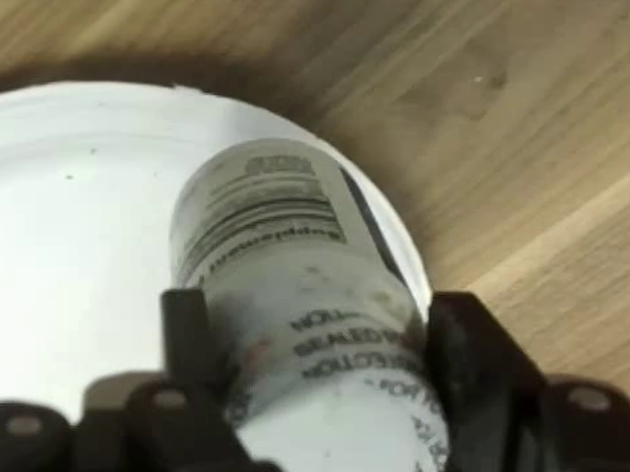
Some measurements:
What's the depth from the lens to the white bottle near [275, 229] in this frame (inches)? Approximately 7.1 inches.
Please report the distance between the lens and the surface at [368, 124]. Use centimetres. 30.0 centimetres or so.
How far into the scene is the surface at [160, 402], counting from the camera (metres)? That's 0.123 metres.
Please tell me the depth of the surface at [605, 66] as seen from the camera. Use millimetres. Roughly 308 millimetres.
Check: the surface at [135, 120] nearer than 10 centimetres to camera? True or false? false
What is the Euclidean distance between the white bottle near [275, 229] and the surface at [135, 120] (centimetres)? Roughly 9.3 centimetres in a straight line.
